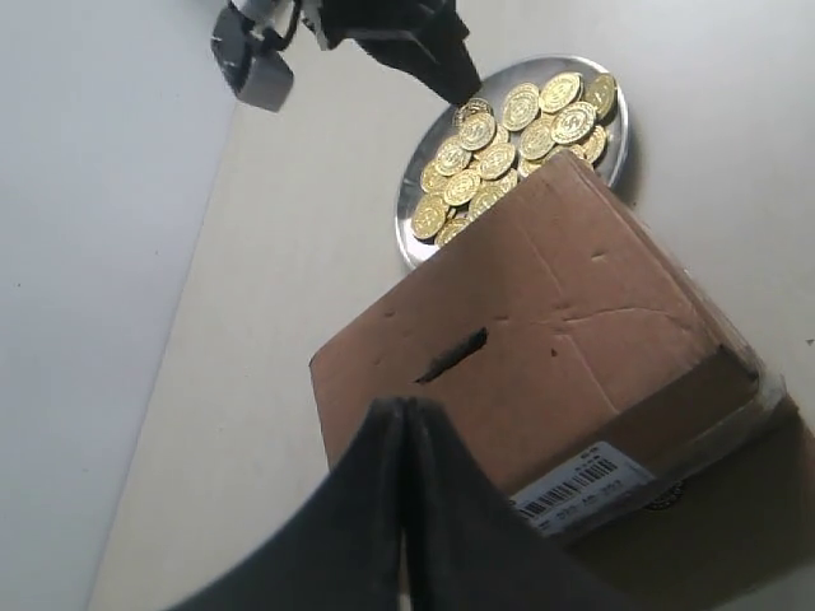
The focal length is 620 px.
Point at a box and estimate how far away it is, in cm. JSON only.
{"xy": [590, 378], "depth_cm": 25.5}
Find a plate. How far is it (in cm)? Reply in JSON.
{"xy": [536, 70], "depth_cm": 49.1}
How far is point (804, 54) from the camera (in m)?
0.363
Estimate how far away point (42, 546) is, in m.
0.590
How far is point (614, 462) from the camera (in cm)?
26.0
